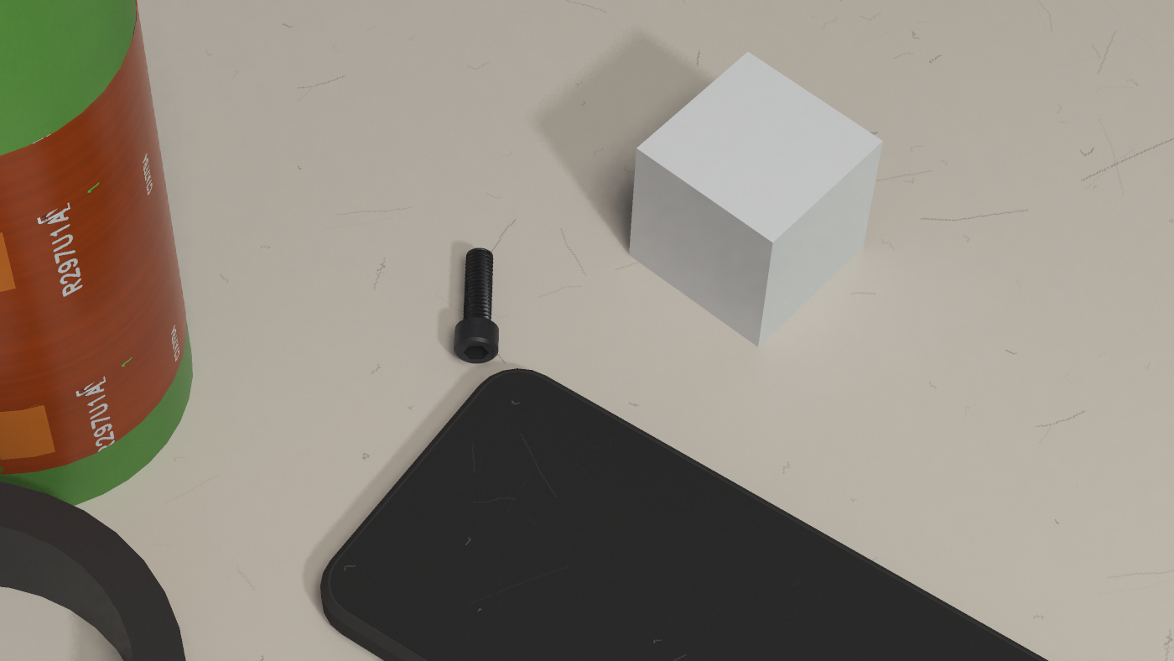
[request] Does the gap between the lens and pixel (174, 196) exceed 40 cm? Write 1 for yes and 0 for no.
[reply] 1
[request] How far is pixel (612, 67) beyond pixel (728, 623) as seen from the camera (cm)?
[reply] about 9.3 cm
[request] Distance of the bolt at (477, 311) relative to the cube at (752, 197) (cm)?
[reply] about 6.3 cm
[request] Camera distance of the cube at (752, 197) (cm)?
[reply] about 54.0 cm
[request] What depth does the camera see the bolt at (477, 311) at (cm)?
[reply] about 55.7 cm
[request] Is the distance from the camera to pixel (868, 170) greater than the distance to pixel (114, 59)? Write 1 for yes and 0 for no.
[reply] 1
